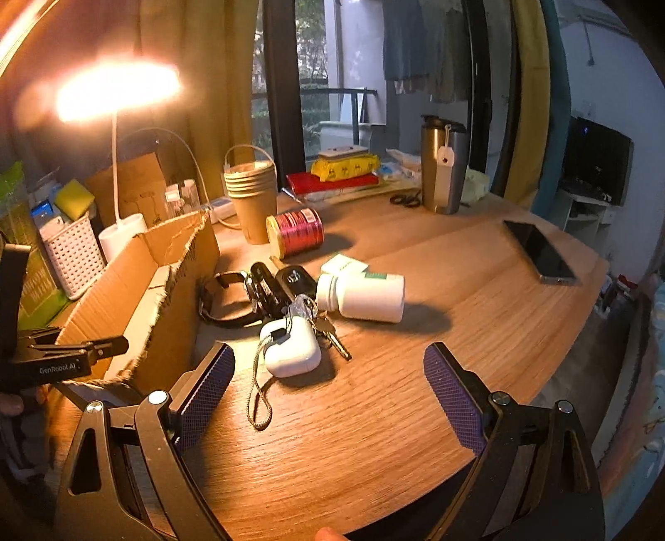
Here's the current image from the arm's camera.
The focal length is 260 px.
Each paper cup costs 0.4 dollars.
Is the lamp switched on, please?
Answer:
Yes, it is on.
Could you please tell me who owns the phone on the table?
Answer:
The photo can't show that.
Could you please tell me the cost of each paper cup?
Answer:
0.4 dollars
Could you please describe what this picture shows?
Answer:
A wooden table by a window holds a lit lamp, a cardboard box, paper cups, a white bottle, keys and other small items, with gripper jaws in the foreground.
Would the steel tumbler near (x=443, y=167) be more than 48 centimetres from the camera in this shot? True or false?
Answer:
False.
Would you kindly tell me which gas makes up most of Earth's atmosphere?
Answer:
Nitrogen
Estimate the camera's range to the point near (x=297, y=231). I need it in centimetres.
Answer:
The depth of the point near (x=297, y=231) is 29.9 centimetres.
